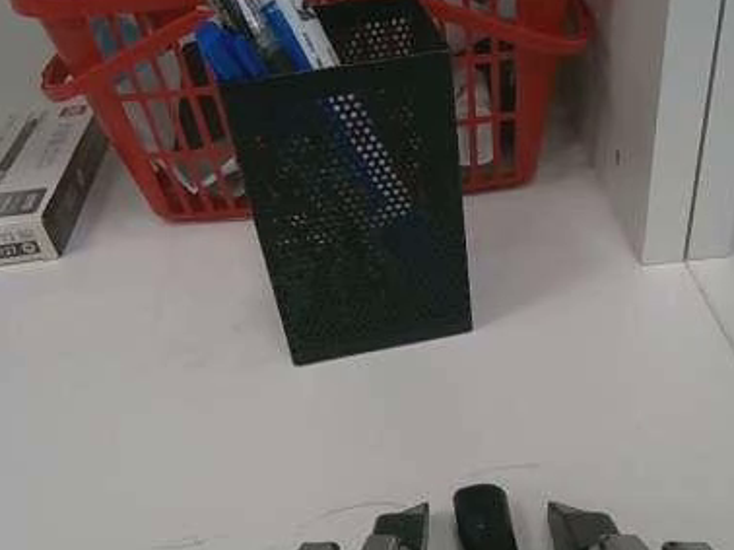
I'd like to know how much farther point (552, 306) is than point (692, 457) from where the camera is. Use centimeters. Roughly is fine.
The difference in camera distance, point (552, 306) minus point (692, 457), is 7 cm.
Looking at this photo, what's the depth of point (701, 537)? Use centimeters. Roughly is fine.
In camera coordinates, point (701, 537) has a depth of 21 cm.
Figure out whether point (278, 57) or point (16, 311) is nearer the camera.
Between point (16, 311) and point (278, 57), the one more in the foreground is point (278, 57).
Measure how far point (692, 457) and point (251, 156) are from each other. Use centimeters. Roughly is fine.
Point (692, 457) and point (251, 156) are 17 cm apart.
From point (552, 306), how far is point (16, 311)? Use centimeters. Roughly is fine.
The distance separating point (552, 306) and point (16, 311) is roughly 24 cm.
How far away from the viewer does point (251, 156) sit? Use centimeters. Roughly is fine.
In this image, the depth of point (251, 156) is roughly 25 cm.
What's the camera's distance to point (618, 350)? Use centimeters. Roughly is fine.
As far as I can tell, point (618, 350) is 28 cm from the camera.
